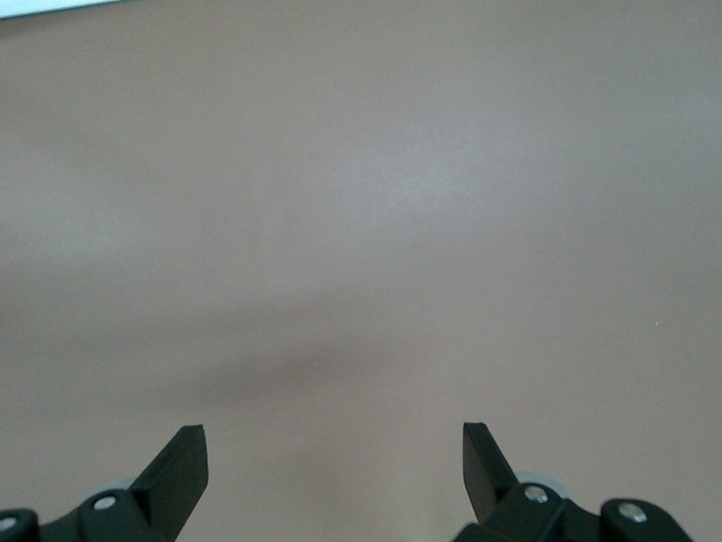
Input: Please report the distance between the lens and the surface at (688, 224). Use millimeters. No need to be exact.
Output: 638
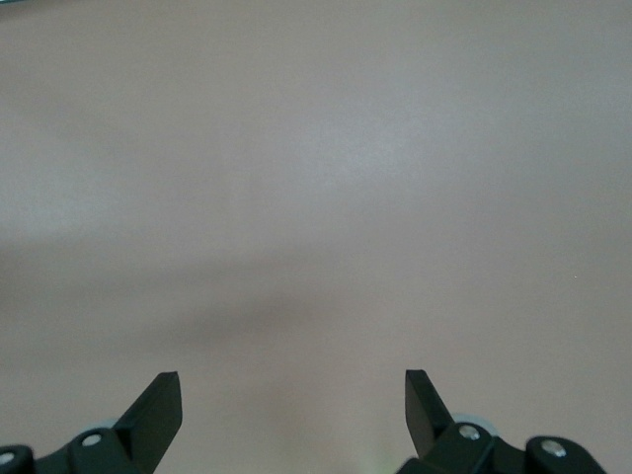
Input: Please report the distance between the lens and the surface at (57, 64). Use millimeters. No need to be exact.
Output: 619
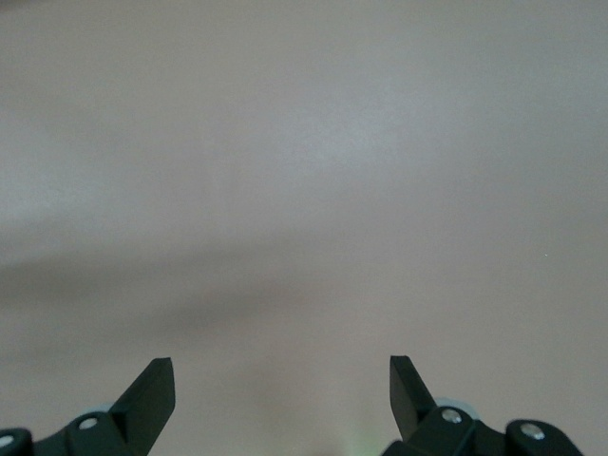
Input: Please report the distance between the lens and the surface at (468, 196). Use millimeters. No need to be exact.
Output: 639
